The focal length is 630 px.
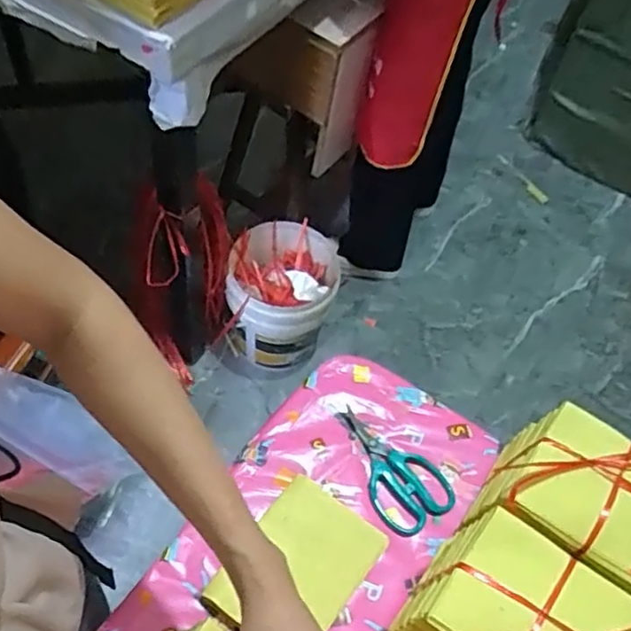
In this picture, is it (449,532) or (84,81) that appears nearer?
(449,532)

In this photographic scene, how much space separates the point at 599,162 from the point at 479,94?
17.75 inches

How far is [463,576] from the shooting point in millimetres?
493

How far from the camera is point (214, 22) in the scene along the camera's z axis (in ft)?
3.193

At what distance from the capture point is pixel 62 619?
44.0 cm

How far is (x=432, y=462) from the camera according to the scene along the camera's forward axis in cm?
67.4

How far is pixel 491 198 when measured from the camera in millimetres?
1918

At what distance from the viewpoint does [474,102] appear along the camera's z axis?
223.6cm

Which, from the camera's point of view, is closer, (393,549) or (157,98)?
(393,549)

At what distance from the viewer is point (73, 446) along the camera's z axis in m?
0.992

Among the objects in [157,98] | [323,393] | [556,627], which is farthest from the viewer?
[157,98]

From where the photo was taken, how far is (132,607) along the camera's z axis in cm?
54.9

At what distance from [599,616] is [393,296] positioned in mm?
1286

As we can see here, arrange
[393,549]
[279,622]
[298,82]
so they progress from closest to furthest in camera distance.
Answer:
[279,622] → [393,549] → [298,82]

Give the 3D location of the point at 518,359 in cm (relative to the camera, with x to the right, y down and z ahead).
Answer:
(50.4, 12.6, 164.8)

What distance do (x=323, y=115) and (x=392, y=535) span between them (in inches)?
37.50

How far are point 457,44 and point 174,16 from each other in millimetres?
737

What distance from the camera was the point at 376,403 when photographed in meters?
0.709

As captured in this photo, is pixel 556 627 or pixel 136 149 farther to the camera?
pixel 136 149

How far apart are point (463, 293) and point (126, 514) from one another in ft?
3.372

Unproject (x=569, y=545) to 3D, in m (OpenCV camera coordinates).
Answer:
(0.212, 0.195, 0.522)

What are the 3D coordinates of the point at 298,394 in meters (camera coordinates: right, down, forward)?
(-0.020, 0.094, 0.711)

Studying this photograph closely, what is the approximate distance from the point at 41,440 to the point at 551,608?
2.672ft
